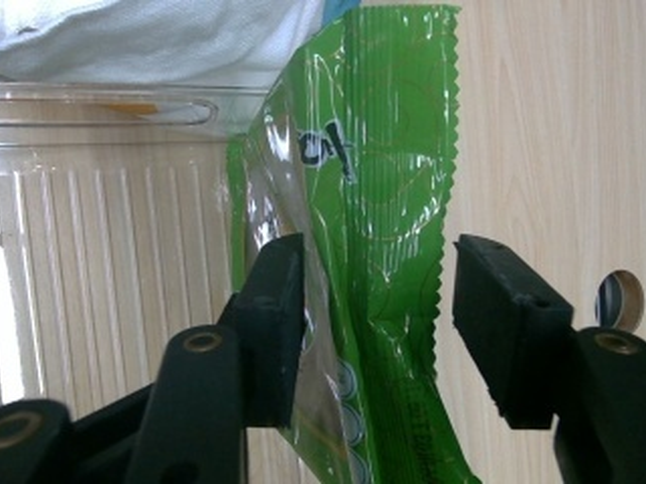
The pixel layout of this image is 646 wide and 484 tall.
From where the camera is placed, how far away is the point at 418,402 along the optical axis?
69 mm

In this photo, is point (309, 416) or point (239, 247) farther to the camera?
point (239, 247)

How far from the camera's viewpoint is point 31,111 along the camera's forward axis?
19.2cm

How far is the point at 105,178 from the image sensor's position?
0.201 m

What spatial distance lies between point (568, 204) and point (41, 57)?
0.290 m

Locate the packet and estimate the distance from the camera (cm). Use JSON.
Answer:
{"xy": [390, 152], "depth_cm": 7.0}

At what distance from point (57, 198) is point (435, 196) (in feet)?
0.599

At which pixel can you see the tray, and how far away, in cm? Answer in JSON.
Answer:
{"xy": [67, 251], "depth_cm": 19.6}

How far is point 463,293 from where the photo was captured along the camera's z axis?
93 mm

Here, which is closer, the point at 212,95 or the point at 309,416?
the point at 309,416

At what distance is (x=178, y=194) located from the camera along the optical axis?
210 mm

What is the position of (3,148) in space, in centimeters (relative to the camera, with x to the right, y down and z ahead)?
(-13.4, -3.9, 18.9)

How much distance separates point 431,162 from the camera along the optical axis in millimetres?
71

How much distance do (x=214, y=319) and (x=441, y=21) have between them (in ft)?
0.588

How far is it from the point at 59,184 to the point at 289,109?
0.160 meters

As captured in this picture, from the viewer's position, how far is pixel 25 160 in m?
0.191

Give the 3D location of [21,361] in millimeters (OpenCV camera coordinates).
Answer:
(-128, 51, 191)

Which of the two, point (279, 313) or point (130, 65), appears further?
point (130, 65)

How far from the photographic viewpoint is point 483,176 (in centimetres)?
26.2
